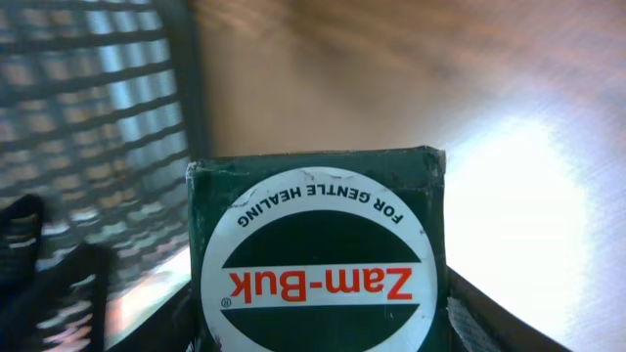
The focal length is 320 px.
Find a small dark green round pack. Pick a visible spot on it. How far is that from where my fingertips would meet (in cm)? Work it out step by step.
Where the fingertips would meet: pixel (309, 291), depth ≈ 9.5 cm
Small dark green round pack: pixel (320, 278), depth ≈ 6.7 cm
Ahead = object depth - fingertip depth = 6.7 - 9.5 = -2.8 cm
Right of the fingertips ≈ 0.2 cm
Down from the fingertips ≈ -1.3 cm
Straight-line distance = √(ahead² + right² + down²) = √((-2.8)² + 0.2² + (-1.3)²) = 3.1 cm
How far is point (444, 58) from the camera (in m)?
0.189
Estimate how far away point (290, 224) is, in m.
0.068
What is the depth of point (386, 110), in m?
0.230
